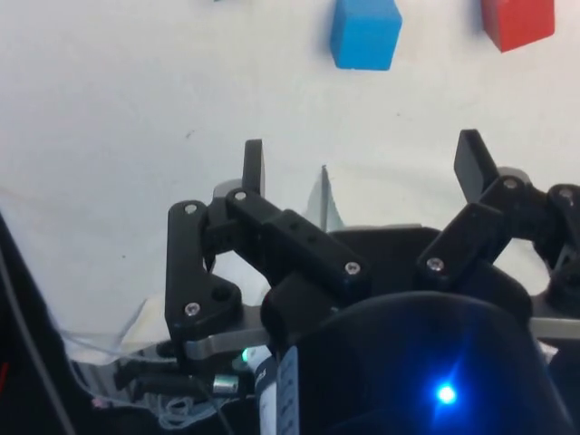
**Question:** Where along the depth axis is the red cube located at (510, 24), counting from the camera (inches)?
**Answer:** 19.0in

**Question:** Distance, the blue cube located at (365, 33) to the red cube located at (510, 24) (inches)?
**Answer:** 5.0in

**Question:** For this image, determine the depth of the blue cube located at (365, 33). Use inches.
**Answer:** 18.8in

